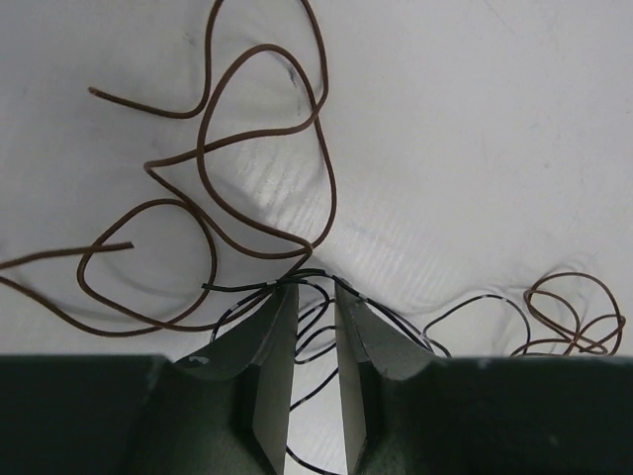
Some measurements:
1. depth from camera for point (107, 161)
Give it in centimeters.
11.6
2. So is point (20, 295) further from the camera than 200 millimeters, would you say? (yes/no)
No.
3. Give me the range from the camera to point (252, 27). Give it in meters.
0.121
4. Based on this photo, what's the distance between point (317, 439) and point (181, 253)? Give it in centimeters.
11.2
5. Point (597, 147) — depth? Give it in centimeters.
19.7
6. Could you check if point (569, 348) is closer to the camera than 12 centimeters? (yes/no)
No.
